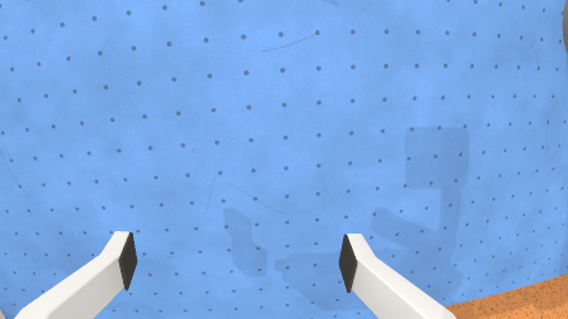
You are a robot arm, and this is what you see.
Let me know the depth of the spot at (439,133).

0.226 m

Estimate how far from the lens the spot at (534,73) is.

0.205 m

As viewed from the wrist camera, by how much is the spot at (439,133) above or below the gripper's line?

0.022 m up

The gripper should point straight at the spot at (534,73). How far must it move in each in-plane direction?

0.205 m to the right, then 0.070 m up

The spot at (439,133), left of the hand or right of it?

Right

